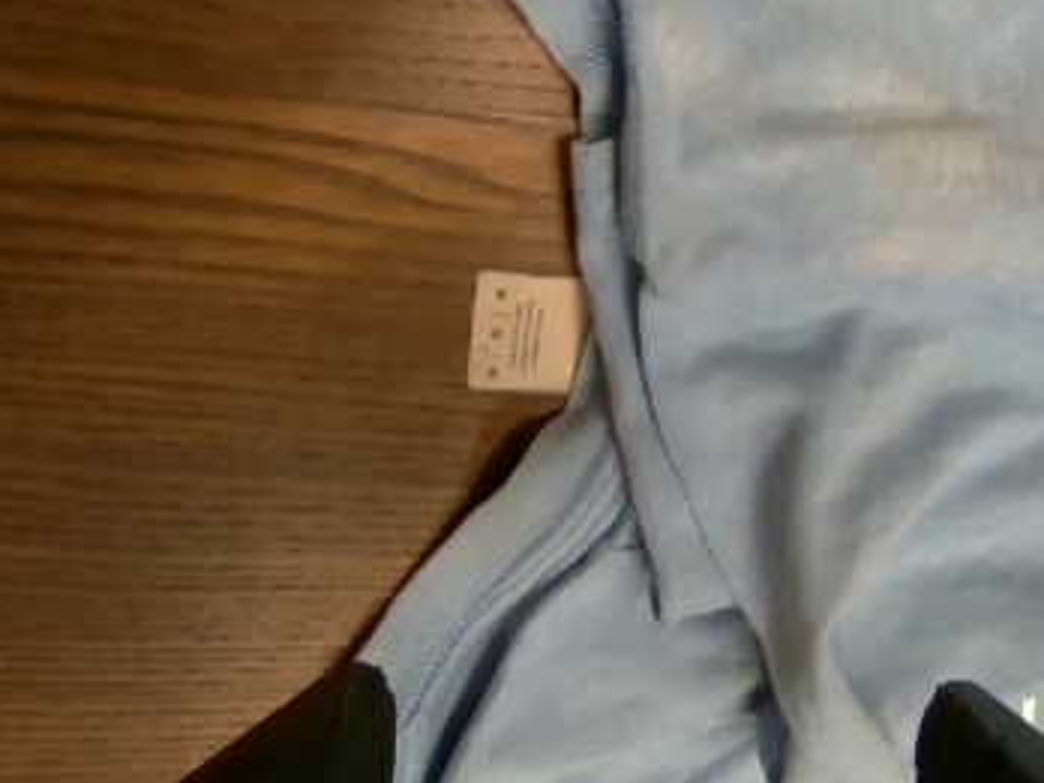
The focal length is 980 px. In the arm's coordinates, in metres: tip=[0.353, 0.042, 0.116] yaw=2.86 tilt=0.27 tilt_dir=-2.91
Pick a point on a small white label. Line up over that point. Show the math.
Small white label: at (529, 307)
Going straight down, the gripper lands at: (524, 347)
Gap right in the image ~ 0.002 m
Gap up in the image ~ 0.009 m
Image right, in the arm's axes = (cos(yaw), sin(yaw)) = (cos(2.86), sin(2.86)) = (-0.961, 0.278)
Image up, in the arm's axes = (-sin(yaw), cos(yaw)) = (-0.278, -0.961)
Move = gap right * image right + gap up * image up = 0.002 * (-0.961, 0.278) + 0.009 * (-0.278, -0.961) = (-0.004, -0.008) m
Target = tip + move = (0.353, 0.042) + (-0.004, -0.008) = (0.349, 0.034) m
Distance to move = sqrt((-0.004)**2 + (-0.008)**2) = 0.009 m
Lined up before the move (within 0.02 m)? 0.009 < 0.02, so yes
